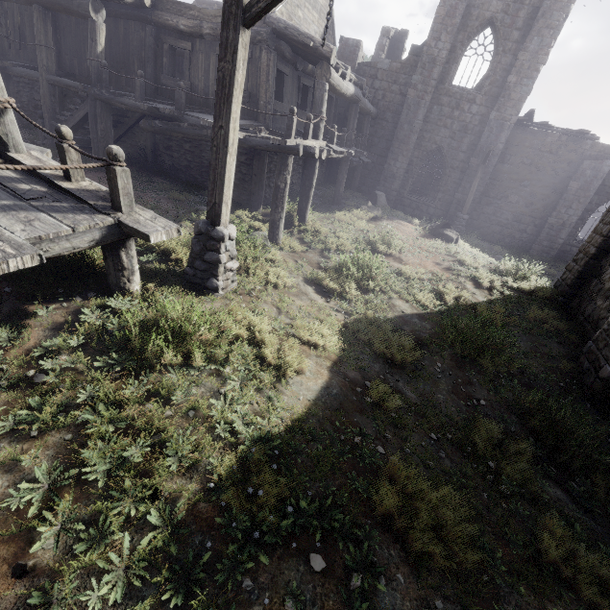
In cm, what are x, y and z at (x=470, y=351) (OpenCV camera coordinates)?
(369, 103, 685)

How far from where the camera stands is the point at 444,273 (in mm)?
10187

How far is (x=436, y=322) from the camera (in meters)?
7.83

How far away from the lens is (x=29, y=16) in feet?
41.1

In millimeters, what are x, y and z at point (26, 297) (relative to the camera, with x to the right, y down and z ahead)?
(-3803, -102, 4195)

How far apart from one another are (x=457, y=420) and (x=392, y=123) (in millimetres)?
18999

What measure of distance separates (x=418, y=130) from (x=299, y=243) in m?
13.6

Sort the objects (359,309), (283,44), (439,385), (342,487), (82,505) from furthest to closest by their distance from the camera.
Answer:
(283,44), (359,309), (439,385), (342,487), (82,505)

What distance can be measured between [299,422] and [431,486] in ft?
5.13

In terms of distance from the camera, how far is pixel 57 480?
7.96ft

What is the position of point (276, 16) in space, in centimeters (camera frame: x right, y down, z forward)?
(-89, -894, 956)

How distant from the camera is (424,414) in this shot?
4.87 meters

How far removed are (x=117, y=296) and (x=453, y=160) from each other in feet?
65.6

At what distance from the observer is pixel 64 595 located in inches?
76.9

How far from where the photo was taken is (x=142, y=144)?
12.6 m

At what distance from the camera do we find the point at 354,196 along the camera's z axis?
18142mm

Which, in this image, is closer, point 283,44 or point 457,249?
point 283,44

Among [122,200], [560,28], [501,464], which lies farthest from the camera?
[560,28]

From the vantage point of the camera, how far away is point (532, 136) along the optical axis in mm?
16862

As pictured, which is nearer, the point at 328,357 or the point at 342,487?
the point at 342,487

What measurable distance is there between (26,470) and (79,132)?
1627cm

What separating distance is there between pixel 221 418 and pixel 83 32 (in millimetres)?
16437

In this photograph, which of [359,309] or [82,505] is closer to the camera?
[82,505]
